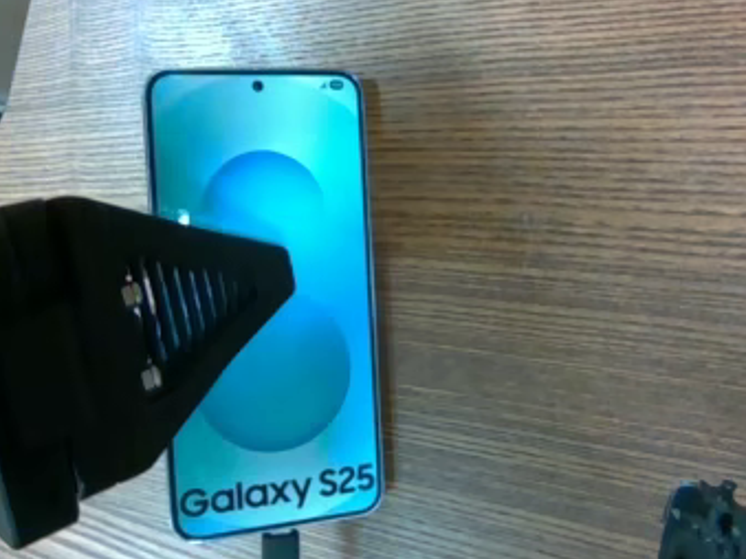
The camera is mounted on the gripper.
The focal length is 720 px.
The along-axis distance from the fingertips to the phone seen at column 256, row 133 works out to 5 inches.
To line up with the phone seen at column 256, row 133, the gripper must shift left.
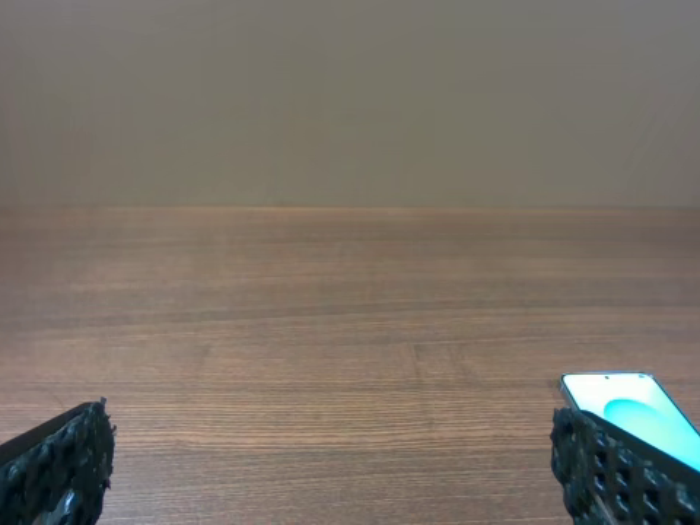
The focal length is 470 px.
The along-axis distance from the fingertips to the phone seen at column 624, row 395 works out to 7 inches.
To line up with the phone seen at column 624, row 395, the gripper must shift right.
